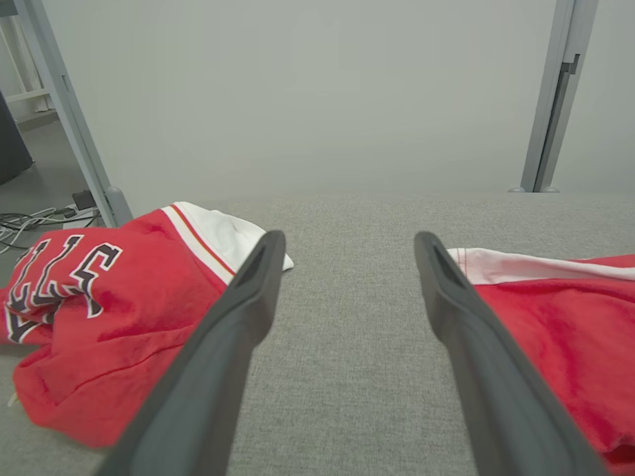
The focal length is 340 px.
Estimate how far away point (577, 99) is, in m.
0.625
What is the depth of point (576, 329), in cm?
20.0
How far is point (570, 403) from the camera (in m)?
0.162
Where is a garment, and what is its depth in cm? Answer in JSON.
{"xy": [107, 297], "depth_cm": 20.1}
